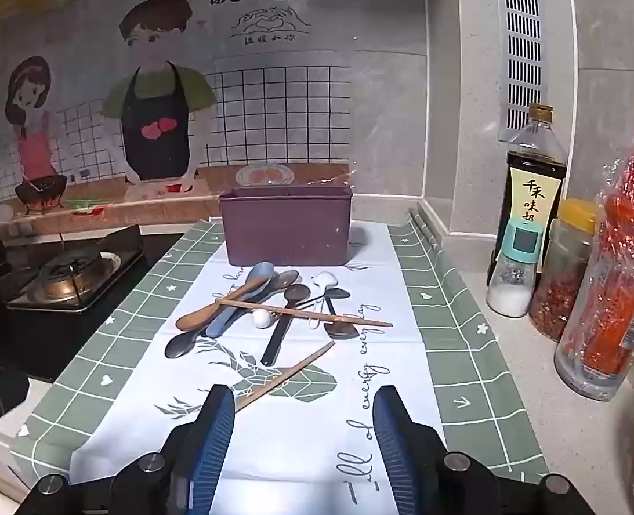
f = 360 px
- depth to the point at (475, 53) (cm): 39.9
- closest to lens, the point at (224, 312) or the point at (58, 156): point at (224, 312)
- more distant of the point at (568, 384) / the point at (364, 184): point at (364, 184)
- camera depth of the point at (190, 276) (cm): 50.5
